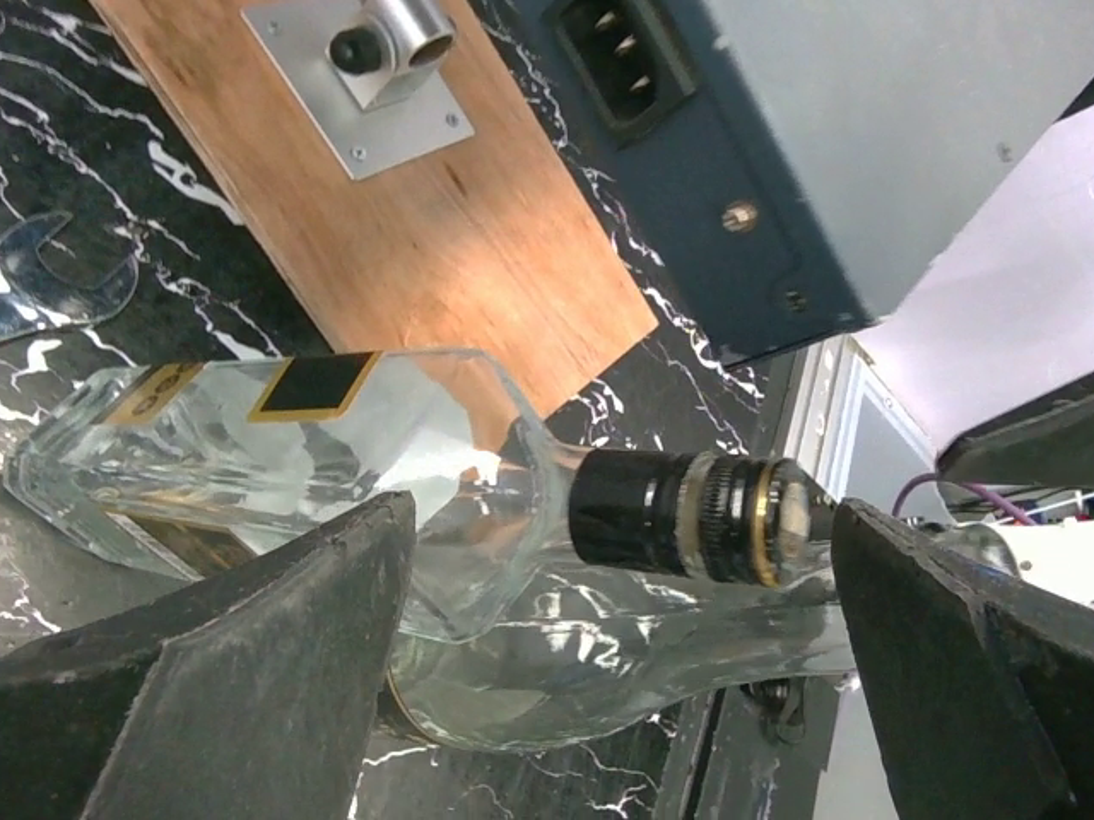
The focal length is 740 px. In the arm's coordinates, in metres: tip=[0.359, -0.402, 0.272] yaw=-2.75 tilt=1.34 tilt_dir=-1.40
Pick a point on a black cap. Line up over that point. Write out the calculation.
Black cap: at (688, 513)
Where the gripper would land: (508, 534)
Gap right in the image ≈ 0.017 m
Gap up in the image ≈ 0.000 m
Image right, in the arm's axes = (cos(yaw), sin(yaw)) = (cos(-2.75), sin(-2.75)) = (-0.924, -0.382)
Image up, in the arm's axes = (-sin(yaw), cos(yaw)) = (0.382, -0.924)
Move = gap right × image right + gap up × image up = 0.017 × (-0.924, -0.382) + 0.000 × (0.382, -0.924) = (-0.016, -0.006) m
New position = tip + move = (0.359, -0.402) + (-0.016, -0.006) = (0.343, -0.408) m
Length of the move = √((-0.016)² + (-0.006)²) = 0.017 m
Lined up to begin with (within 0.02 m)? 0.017 < 0.02, so yes
